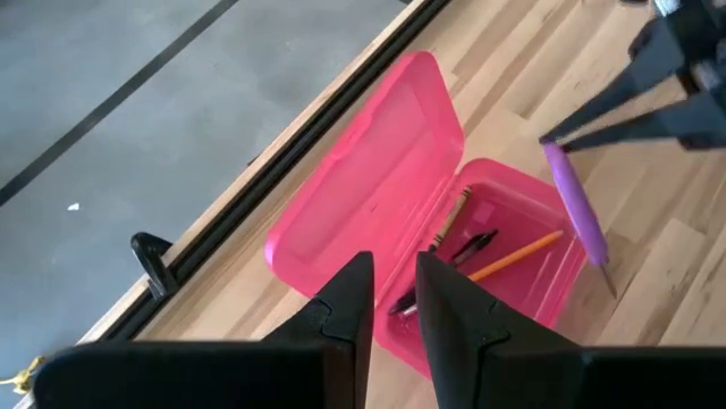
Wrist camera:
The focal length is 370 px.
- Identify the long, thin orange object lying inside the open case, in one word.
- Pencil
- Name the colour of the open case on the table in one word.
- Pink
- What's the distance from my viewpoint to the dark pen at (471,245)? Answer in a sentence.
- In camera coordinates, the dark pen at (471,245) has a depth of 39.7 centimeters.
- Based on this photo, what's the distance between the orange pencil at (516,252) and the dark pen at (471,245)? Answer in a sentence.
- The vector from the orange pencil at (516,252) to the dark pen at (471,245) has a length of 4.7 centimeters.
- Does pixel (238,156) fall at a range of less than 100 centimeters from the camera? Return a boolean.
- False
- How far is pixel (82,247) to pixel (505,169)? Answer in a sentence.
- The vector from pixel (82,247) to pixel (505,169) has a length of 165.4 centimeters.
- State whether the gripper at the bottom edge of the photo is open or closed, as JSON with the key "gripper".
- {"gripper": "open"}
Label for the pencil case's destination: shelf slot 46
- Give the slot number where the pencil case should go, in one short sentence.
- The pencil case should go in slot 46.
